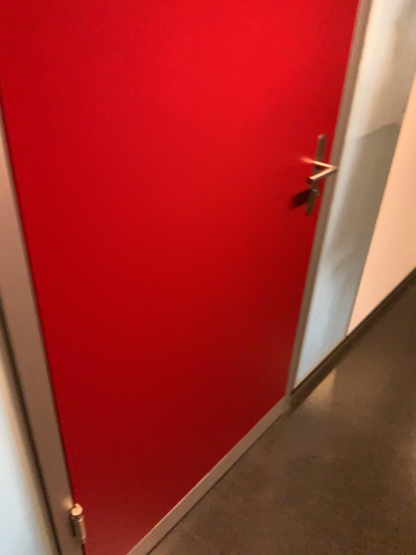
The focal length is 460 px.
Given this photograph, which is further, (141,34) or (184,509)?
(184,509)

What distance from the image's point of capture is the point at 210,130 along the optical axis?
887 millimetres

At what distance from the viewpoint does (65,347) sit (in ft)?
2.67

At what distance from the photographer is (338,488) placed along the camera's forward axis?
1.61 metres

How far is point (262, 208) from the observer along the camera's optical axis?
3.80ft

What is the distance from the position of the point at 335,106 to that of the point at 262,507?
4.17ft

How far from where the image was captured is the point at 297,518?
152cm

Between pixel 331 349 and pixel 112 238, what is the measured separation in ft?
5.36

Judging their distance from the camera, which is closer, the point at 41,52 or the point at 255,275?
the point at 41,52

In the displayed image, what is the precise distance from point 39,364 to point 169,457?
657mm

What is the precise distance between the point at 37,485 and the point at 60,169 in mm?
630

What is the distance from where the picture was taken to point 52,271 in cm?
73

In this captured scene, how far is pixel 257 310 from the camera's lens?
4.49ft

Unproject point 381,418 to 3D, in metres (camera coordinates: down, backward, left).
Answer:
(0.59, -1.88, -0.70)

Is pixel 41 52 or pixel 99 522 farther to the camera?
pixel 99 522

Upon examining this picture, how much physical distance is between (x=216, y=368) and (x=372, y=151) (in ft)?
3.10

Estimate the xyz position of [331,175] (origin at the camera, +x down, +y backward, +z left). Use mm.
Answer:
(-290, -1407, -377)

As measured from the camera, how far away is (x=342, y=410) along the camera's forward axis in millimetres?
1908

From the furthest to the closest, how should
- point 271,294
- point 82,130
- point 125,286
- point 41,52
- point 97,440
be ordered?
point 271,294, point 97,440, point 125,286, point 82,130, point 41,52

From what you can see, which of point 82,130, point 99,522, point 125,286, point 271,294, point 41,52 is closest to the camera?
point 41,52

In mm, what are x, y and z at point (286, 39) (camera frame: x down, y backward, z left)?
(-482, -964, -164)

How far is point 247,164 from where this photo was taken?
1030 millimetres

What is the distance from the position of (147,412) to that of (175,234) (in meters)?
0.46
